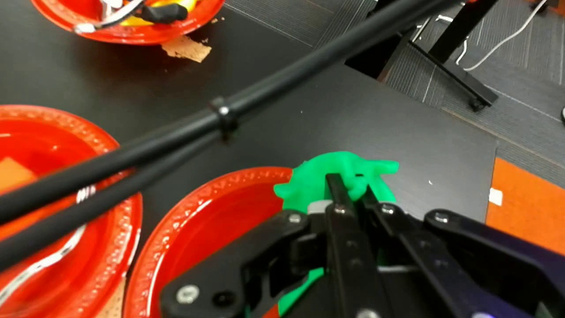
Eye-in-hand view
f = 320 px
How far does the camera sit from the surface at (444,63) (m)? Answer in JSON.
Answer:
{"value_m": 1.4}
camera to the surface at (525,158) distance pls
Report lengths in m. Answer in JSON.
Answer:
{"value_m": 1.3}
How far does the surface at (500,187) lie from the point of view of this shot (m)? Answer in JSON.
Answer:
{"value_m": 1.2}
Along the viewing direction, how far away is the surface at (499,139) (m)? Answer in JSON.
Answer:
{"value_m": 1.4}
